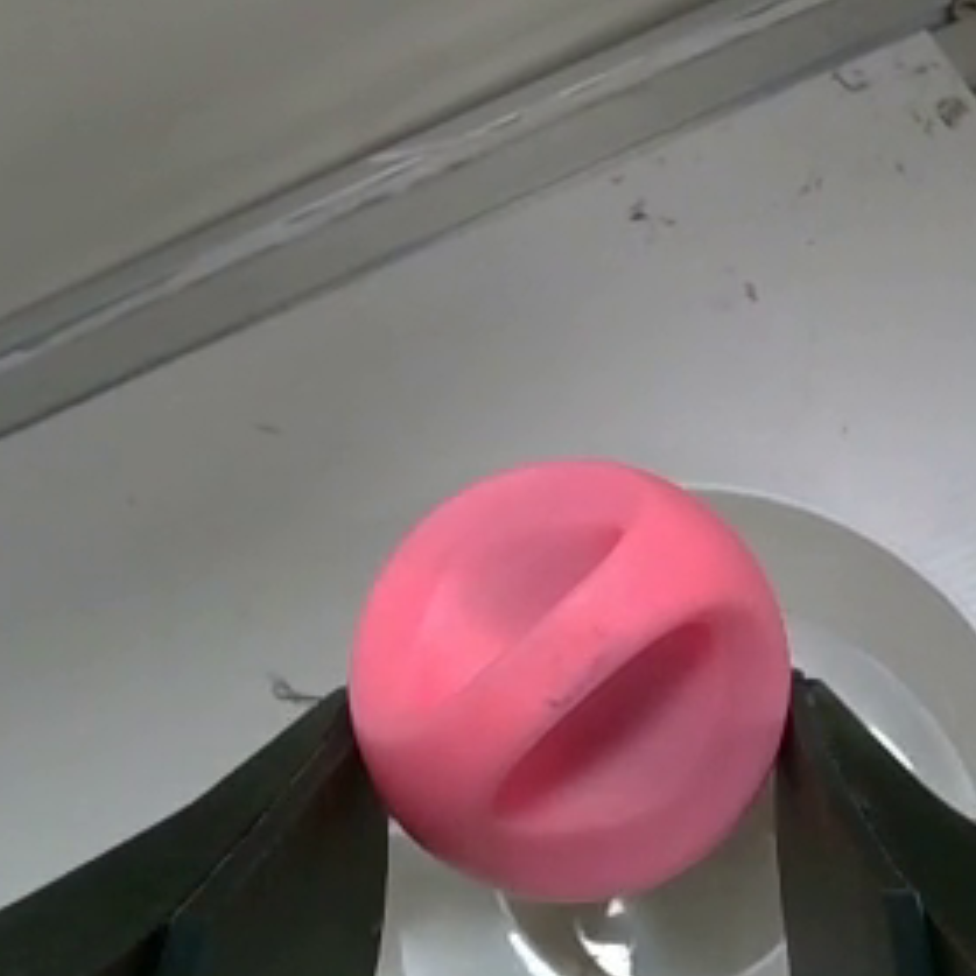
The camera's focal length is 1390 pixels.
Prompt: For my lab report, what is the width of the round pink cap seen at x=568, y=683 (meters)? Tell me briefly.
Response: roughly 0.042 meters

